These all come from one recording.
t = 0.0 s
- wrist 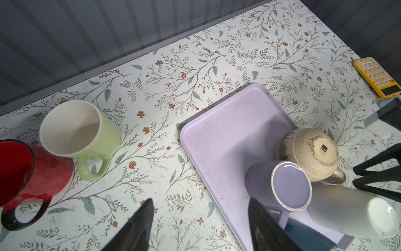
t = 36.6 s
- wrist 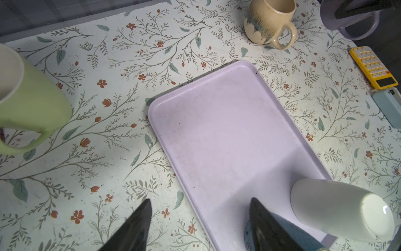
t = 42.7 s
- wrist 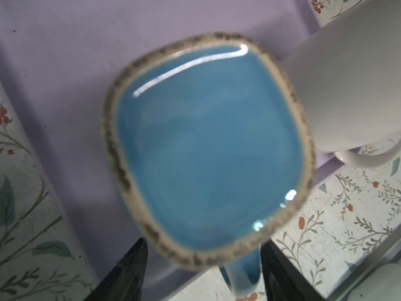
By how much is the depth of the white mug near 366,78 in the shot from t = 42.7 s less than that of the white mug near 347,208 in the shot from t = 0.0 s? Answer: 16.5 centimetres
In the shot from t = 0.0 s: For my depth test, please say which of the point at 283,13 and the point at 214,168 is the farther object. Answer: the point at 283,13
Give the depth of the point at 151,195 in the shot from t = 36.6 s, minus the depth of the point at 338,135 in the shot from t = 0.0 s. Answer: -14.2 centimetres
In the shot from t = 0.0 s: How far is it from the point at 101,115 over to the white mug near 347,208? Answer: 43.5 centimetres
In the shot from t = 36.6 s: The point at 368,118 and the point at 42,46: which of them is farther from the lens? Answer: the point at 368,118
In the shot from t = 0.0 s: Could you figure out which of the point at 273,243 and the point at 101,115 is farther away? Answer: the point at 101,115
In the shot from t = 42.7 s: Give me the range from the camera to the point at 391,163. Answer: 19.2 centimetres
